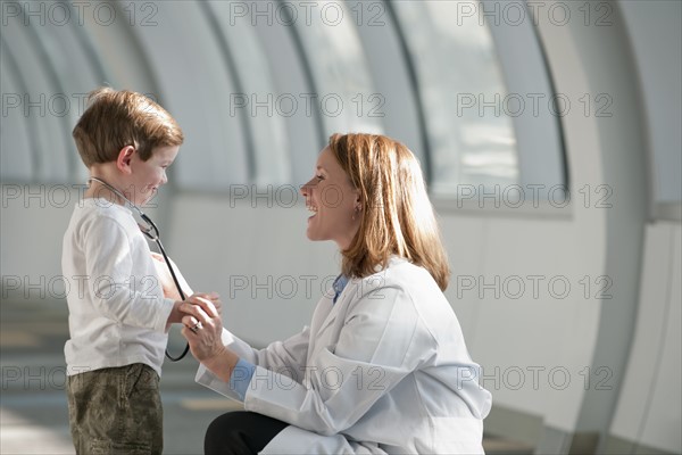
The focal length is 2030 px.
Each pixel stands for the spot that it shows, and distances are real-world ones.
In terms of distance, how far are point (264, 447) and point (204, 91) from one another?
15.4m

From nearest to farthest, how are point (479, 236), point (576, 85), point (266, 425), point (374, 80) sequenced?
point (266, 425) < point (576, 85) < point (479, 236) < point (374, 80)

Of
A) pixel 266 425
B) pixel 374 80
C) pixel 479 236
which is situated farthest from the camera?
pixel 374 80

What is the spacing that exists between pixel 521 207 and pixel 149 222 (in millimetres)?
5701

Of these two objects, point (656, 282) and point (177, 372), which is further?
point (177, 372)

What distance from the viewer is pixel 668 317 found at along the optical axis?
32.1 feet

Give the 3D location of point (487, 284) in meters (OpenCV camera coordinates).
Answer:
(0.87, 0.34, 12.06)

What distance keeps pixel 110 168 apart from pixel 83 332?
0.51 meters

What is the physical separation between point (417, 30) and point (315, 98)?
2.74 metres

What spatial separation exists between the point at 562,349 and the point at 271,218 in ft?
23.5

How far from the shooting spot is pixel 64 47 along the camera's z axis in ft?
90.5

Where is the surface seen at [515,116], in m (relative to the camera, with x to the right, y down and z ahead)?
(1.07, -0.68, 12.51)

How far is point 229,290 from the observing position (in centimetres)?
1801

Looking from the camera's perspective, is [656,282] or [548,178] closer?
[656,282]

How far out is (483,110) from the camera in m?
14.4

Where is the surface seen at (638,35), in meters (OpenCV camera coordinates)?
(1.45, -0.93, 9.88)

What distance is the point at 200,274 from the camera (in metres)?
19.2

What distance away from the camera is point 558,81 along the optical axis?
33.1 feet

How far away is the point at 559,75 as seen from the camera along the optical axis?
1007 centimetres

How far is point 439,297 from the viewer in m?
5.77

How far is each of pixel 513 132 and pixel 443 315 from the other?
7.08 metres

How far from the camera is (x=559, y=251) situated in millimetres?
11047
